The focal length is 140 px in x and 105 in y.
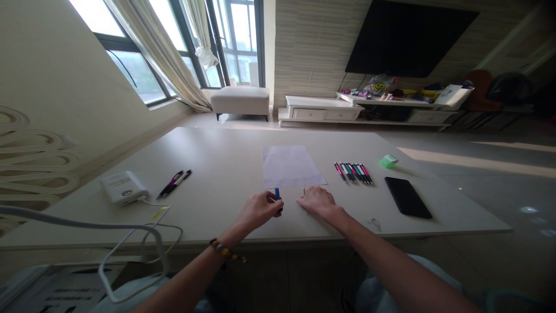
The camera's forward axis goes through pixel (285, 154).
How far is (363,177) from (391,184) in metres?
0.09

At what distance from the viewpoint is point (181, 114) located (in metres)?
1.81

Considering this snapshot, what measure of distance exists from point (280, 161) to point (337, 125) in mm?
1691

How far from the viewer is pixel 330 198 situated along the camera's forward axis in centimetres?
33.6

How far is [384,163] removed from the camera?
0.57 metres

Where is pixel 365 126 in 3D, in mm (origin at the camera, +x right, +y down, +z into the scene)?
(1127, -521, 1931)

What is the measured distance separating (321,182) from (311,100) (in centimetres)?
178.6

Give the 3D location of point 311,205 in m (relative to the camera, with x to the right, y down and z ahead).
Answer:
(0.062, 0.158, 0.321)

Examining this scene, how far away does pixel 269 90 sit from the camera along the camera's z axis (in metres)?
2.10

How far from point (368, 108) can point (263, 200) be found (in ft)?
7.25

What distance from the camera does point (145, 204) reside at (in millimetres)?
356

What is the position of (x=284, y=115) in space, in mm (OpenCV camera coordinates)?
(-2, -711, 1892)

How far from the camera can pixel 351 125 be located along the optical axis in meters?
1.94

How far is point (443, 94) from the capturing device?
173.7cm

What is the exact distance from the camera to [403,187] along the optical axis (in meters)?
0.47

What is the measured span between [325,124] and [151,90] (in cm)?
207.2

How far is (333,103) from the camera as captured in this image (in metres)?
1.89
